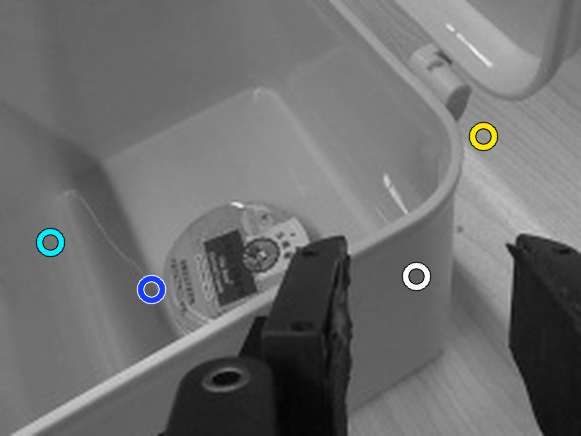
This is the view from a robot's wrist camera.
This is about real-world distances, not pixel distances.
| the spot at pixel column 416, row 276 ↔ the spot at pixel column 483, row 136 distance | 0.16 m |
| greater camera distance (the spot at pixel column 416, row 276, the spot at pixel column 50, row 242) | The spot at pixel column 50, row 242 |
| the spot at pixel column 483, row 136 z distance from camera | 0.30 m |
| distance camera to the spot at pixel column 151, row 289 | 0.29 m |
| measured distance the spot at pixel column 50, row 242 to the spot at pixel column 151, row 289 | 0.06 m |
